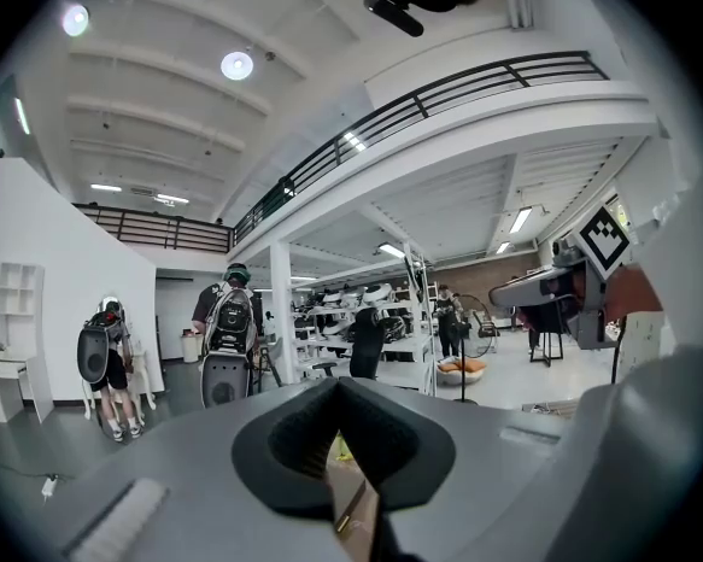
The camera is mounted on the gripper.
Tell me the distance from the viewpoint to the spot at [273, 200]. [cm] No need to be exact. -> about 335 cm
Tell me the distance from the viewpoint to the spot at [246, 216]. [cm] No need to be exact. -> about 408 cm
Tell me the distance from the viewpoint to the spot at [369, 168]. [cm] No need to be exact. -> about 184 cm
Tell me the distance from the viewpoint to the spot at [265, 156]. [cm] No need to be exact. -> about 370 cm
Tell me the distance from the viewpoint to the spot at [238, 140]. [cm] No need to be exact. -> about 406 cm
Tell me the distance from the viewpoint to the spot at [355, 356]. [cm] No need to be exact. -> about 164 cm
